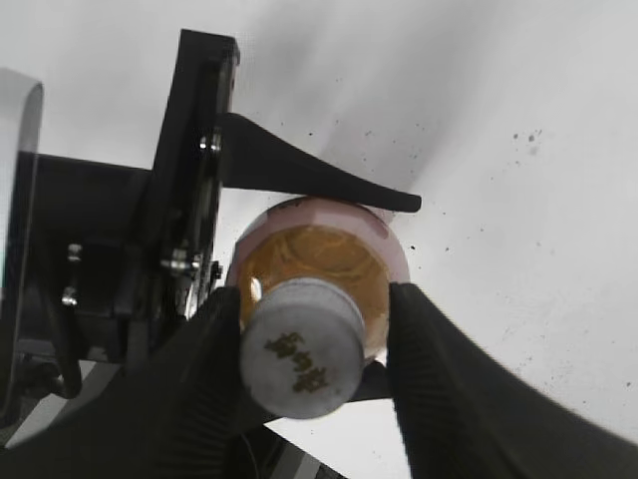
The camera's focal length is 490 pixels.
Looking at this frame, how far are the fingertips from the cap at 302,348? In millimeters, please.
It measures 18mm.
